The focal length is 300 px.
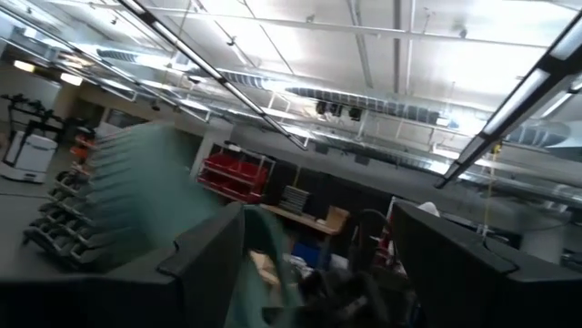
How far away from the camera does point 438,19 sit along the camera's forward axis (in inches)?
104.59

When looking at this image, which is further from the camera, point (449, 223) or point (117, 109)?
point (117, 109)

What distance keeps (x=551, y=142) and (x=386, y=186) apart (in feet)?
6.807

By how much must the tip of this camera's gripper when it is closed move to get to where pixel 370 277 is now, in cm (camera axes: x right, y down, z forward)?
(8.0, 10.9, 23.0)

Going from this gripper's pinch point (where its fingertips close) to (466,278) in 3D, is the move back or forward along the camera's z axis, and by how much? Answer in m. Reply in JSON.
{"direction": "back", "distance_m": 0.042}

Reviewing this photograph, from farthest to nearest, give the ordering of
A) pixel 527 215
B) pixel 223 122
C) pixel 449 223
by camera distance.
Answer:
pixel 223 122
pixel 527 215
pixel 449 223

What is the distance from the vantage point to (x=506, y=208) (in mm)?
4333

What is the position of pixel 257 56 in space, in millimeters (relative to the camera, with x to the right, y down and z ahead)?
(-502, -1578, 4203)

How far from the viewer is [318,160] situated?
194.60 inches

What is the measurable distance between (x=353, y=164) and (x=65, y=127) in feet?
15.057

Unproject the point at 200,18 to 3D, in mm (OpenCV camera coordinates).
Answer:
(-1187, -1896, 3755)

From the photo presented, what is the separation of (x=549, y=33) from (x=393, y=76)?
1.523 metres

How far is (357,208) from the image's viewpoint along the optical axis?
446.6 centimetres

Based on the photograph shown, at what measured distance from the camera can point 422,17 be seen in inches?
106.19

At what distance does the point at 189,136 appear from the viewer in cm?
517.1

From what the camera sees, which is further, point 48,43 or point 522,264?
point 48,43

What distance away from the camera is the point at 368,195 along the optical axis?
4.555 meters

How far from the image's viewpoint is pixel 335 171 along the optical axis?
483.2cm

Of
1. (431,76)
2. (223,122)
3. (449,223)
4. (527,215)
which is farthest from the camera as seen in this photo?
(223,122)

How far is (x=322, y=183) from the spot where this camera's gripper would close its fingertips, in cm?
460.7

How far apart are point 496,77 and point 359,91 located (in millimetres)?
1561

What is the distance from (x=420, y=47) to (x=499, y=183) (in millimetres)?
2638

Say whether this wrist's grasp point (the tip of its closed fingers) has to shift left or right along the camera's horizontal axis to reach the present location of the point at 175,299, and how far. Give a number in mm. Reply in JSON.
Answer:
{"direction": "left", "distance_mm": 33}

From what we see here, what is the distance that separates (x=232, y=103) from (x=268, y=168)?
1365 mm

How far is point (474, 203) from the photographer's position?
4.430m

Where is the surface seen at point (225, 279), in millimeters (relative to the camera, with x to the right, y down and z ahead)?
(-19, 32, 84)
